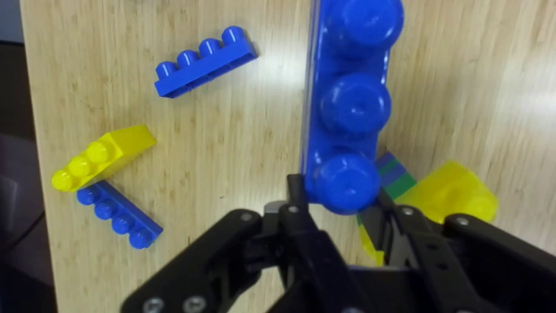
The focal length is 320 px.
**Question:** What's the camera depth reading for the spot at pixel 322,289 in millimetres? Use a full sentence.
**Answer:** Relative to the camera, the spot at pixel 322,289 sits at a depth of 75 millimeters.

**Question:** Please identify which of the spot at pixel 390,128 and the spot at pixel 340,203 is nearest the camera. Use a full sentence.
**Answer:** From the camera's viewpoint, the closer of the spot at pixel 390,128 and the spot at pixel 340,203 is the spot at pixel 340,203.

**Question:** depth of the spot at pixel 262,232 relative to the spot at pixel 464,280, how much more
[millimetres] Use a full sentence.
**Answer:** The spot at pixel 262,232 sits deeper in the scene than the spot at pixel 464,280, by 37 millimeters.

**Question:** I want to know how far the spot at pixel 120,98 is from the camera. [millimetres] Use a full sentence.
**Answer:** From the viewpoint of this photo, the spot at pixel 120,98 is 436 millimeters away.

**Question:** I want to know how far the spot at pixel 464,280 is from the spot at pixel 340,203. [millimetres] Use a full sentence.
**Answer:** As the crow flies, the spot at pixel 464,280 to the spot at pixel 340,203 is 58 millimeters.

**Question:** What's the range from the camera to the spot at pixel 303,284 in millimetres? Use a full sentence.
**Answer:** The distance from the camera to the spot at pixel 303,284 comes out to 87 millimeters.

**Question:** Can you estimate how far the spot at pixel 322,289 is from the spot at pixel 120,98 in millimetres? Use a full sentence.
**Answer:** Going straight from the spot at pixel 120,98 to the spot at pixel 322,289 covers 440 millimeters.

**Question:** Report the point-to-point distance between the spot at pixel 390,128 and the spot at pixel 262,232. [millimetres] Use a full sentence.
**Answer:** Taking depth into account, the spot at pixel 390,128 and the spot at pixel 262,232 are 305 millimeters apart.

